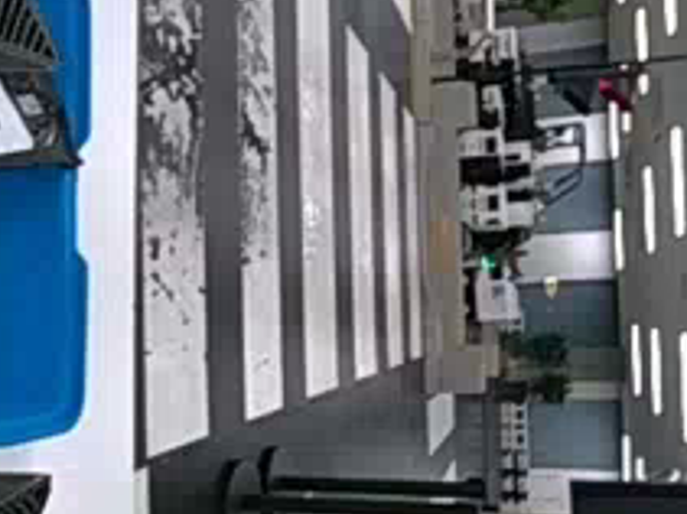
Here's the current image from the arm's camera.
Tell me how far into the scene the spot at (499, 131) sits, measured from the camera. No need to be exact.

Roughly 9.43 m.

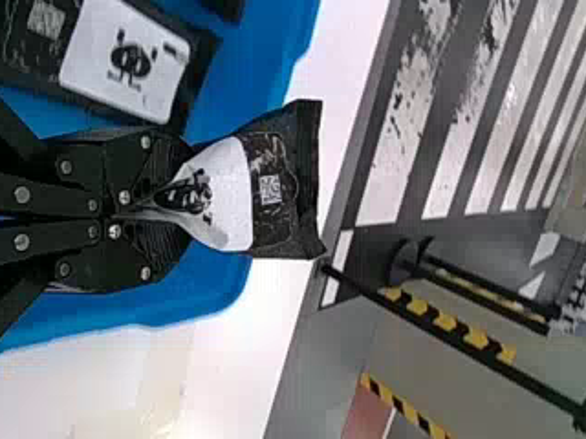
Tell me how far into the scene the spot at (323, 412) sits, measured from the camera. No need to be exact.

Roughly 2.48 m.

